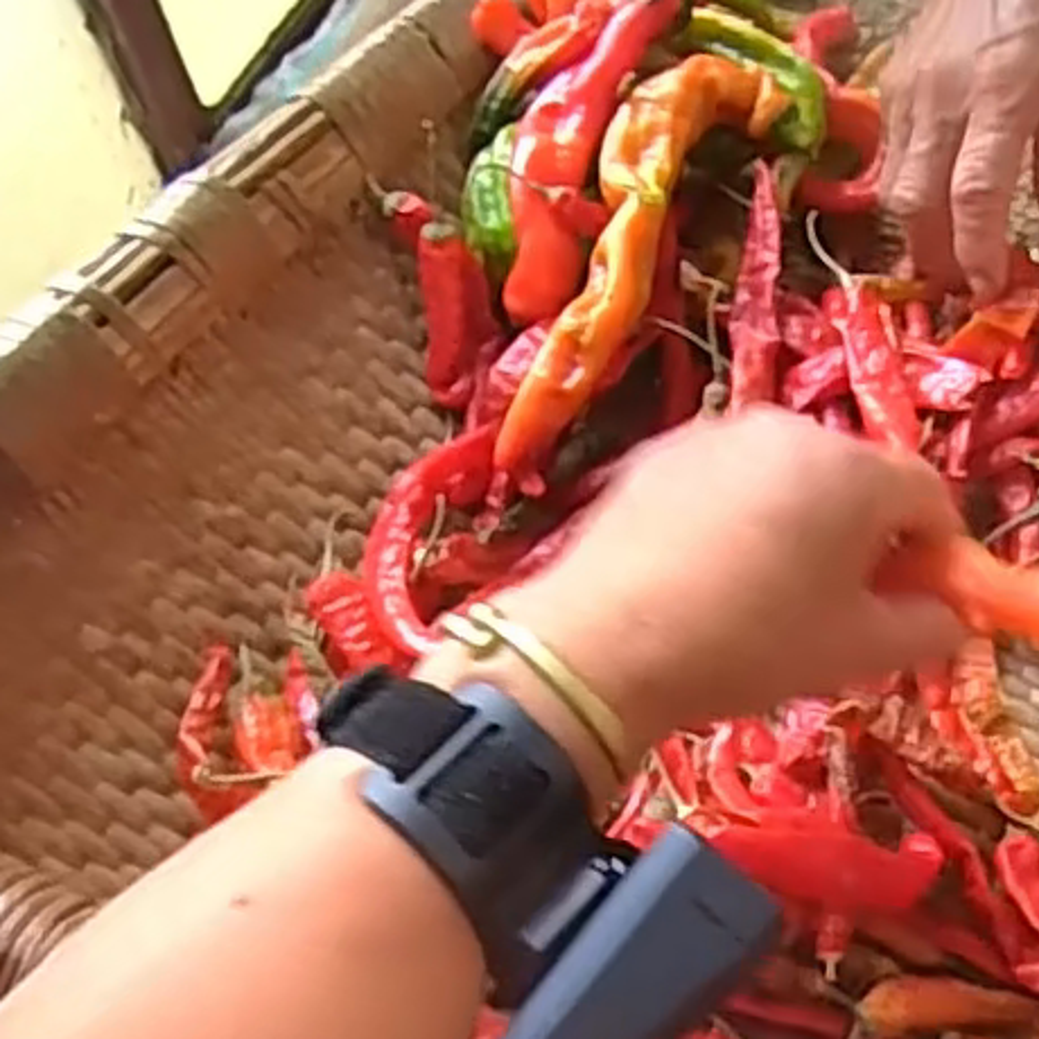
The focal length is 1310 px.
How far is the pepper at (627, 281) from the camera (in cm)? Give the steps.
Opposite edges: (762, 67), (494, 466)
Physical span ≈ 17.5 cm
Span in pixels = √((762 − 494)² + (466 − 67)²) = 481 px
Distance from the camera = focal length × physical span / span in pixels = 1310 × 17.5 / 481 = 47.7 cm
